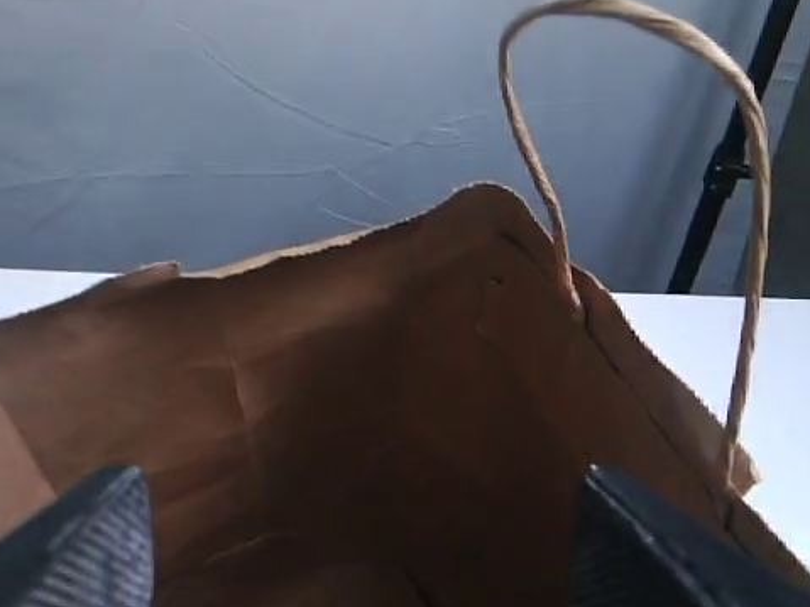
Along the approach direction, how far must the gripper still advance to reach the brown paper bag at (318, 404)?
Approx. 8.3 inches.
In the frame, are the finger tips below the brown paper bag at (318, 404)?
Yes.
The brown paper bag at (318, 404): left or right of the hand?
Left.
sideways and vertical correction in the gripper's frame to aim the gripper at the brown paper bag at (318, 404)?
0.5 inches to the left and 2.8 inches down.
